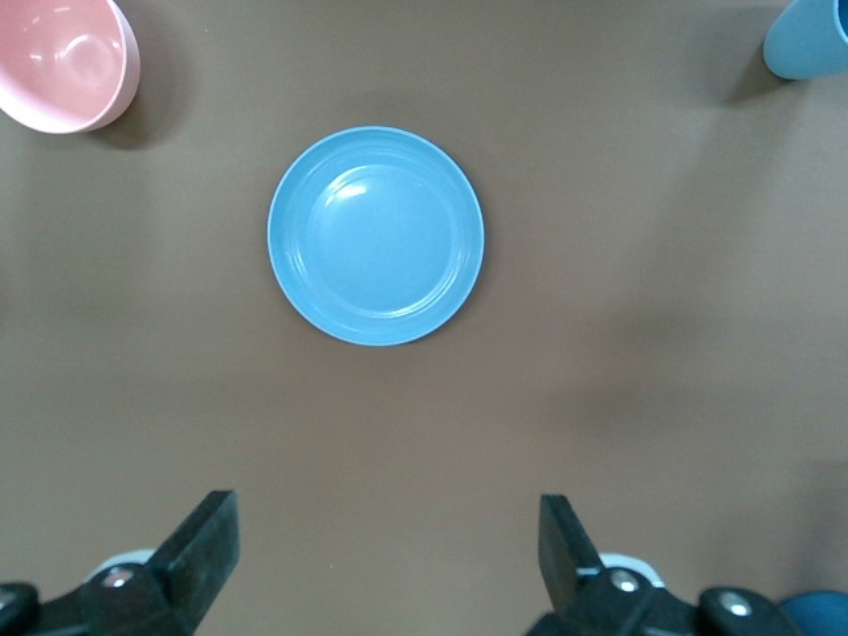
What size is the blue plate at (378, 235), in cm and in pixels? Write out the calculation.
Actual span ≈ 20.0 cm
Opposite edges: (375, 126), (375, 345)
Span in pixels = 345 - 126 = 219 px
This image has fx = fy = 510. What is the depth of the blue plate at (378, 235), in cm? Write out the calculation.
Distance = focal length * actual span / span in pixels = 510 * 20.0 / 219 = 46.6 cm
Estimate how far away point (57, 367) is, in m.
0.541
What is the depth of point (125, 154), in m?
0.492
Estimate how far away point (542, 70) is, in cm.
45.4
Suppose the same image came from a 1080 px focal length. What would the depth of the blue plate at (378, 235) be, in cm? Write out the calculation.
Distance = focal length * actual span / span in pixels = 1080 * 20.0 / 219 = 98.6 cm
